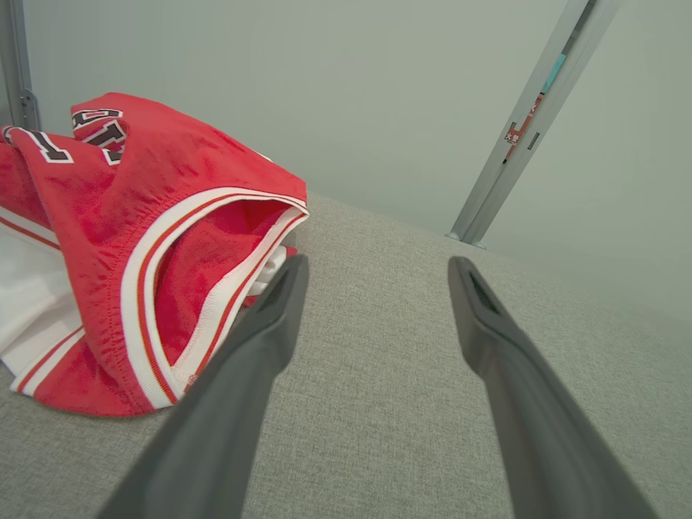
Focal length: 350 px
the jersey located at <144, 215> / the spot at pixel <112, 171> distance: 30 millimetres
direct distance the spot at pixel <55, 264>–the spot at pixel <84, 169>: 73 millimetres
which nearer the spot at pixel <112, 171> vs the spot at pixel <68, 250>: the spot at pixel <68, 250>
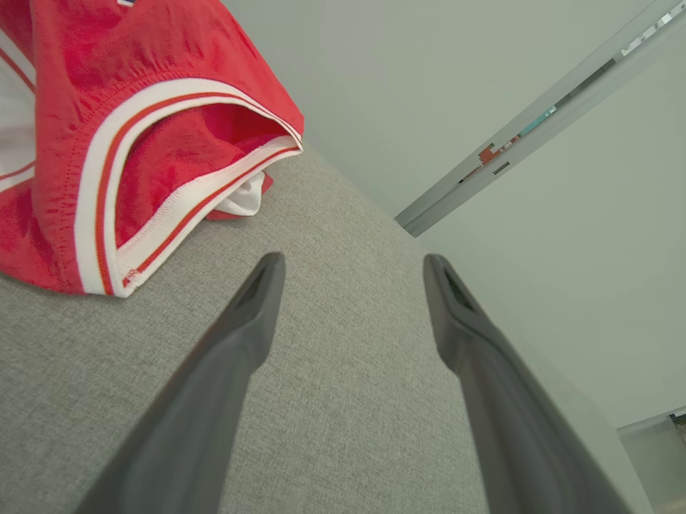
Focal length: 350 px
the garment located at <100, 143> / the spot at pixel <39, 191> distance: 34 millimetres
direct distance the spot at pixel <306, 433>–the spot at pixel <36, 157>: 189 millimetres
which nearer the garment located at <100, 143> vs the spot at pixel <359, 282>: the garment located at <100, 143>
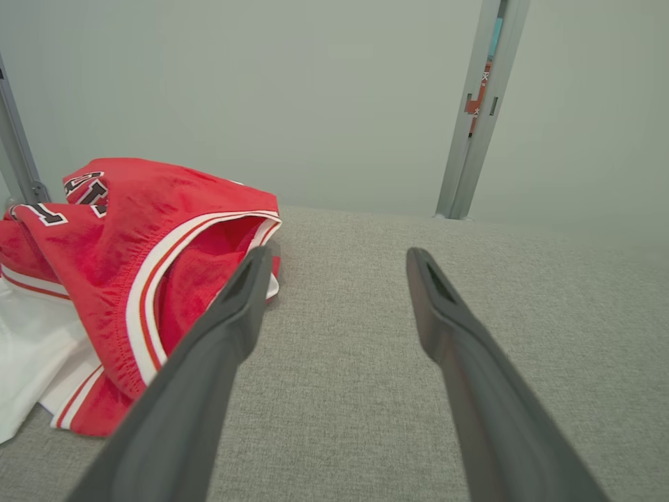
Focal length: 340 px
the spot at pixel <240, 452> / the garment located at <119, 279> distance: 132 millimetres
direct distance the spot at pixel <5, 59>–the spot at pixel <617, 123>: 1274 millimetres
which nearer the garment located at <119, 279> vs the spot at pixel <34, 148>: the garment located at <119, 279>
